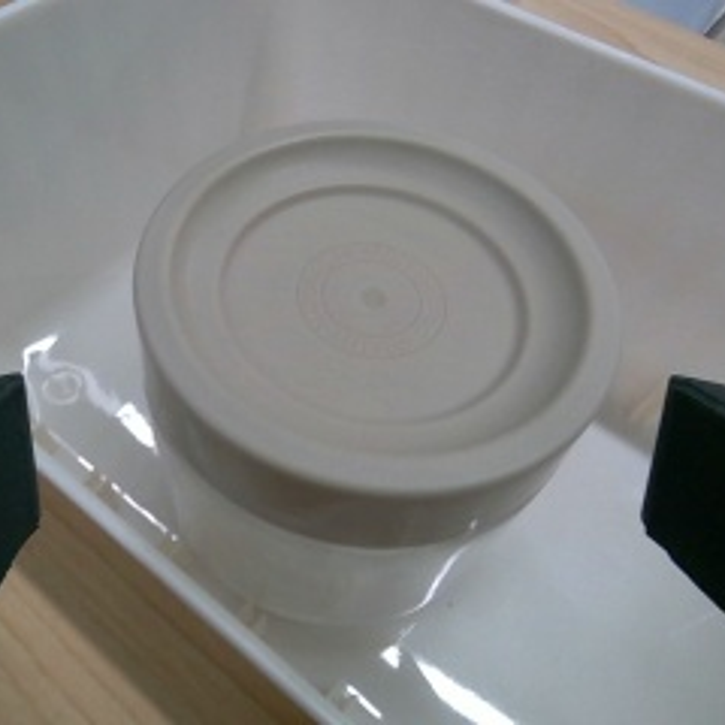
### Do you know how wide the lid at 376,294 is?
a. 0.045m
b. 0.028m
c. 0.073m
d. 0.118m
c. 0.073m

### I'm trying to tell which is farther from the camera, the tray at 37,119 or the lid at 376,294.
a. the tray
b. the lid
a. the tray

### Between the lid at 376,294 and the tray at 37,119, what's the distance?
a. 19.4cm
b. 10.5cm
b. 10.5cm

